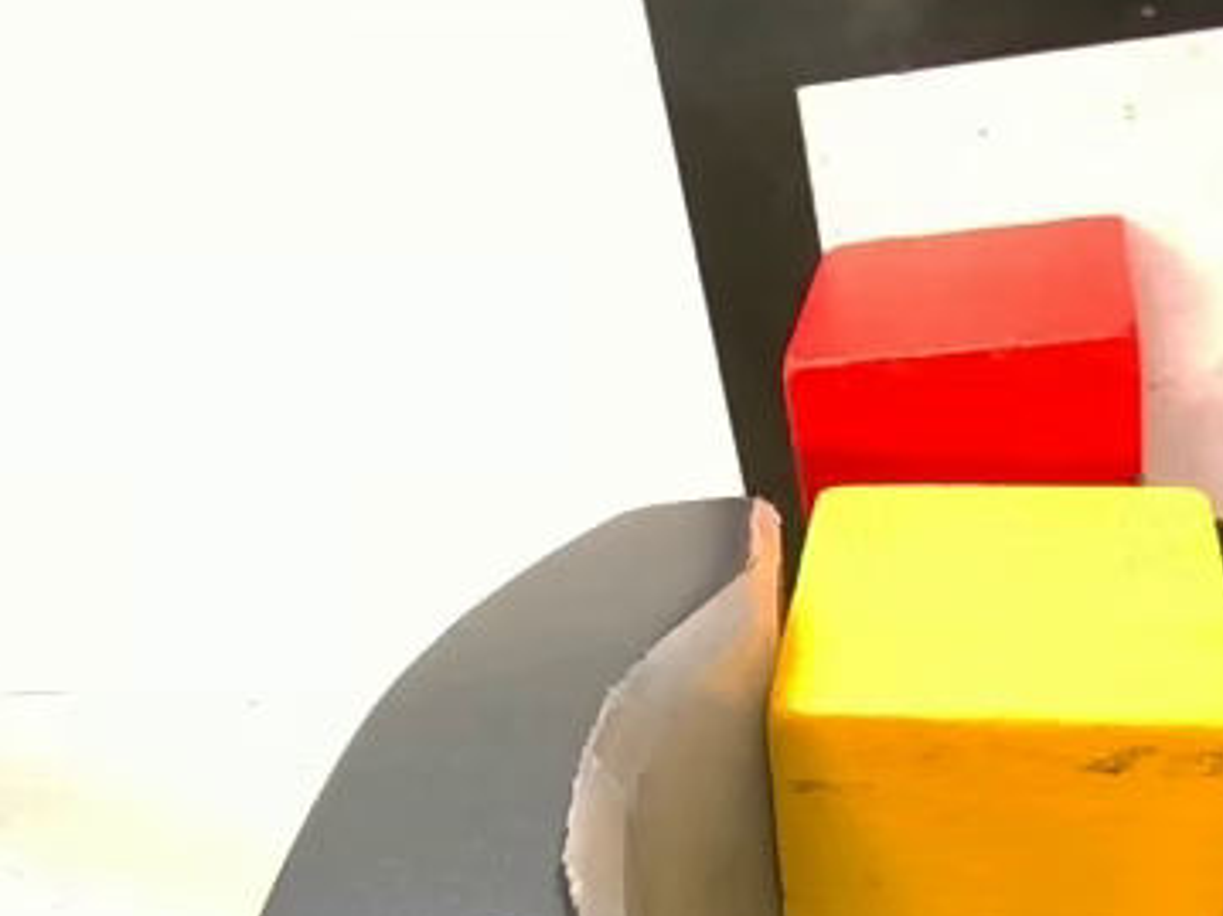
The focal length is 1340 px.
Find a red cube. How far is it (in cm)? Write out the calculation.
Location: (948, 355)
Opposite edges: (783, 374), (1140, 348)
Size in the image = sqrt((1140 - 783)**2 + (374 - 348)**2) = 358 px
Actual size ~ 4.0 cm
Distance = focal length * actual size / size in the image = 1340 * 4.0 / 358 = 15.0 cm
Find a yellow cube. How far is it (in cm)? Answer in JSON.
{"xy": [1010, 689], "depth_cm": 10.9}
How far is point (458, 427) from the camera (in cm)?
21.1
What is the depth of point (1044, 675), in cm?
11.0
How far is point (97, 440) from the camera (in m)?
0.223
